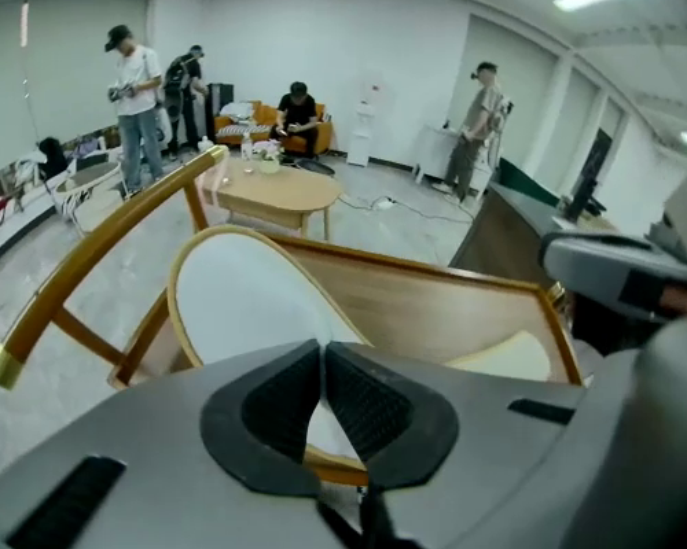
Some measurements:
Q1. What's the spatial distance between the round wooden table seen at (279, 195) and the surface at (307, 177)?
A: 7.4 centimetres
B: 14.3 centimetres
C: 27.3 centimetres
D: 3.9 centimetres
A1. C: 27.3 centimetres

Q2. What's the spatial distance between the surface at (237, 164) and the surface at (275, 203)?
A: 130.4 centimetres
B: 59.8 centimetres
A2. B: 59.8 centimetres

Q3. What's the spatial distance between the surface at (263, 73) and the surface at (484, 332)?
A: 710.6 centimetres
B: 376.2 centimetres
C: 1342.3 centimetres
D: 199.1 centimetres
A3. B: 376.2 centimetres

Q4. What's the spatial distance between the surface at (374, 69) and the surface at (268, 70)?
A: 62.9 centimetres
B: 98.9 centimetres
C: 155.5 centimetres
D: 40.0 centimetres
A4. C: 155.5 centimetres

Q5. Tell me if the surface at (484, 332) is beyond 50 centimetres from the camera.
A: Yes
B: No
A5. B: No

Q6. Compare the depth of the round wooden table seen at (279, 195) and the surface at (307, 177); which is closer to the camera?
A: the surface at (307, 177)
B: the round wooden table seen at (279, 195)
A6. B: the round wooden table seen at (279, 195)

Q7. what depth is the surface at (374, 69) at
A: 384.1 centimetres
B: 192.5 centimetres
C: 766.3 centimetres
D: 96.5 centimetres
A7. B: 192.5 centimetres

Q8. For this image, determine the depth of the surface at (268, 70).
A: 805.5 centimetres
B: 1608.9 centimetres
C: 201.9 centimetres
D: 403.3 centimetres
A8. C: 201.9 centimetres

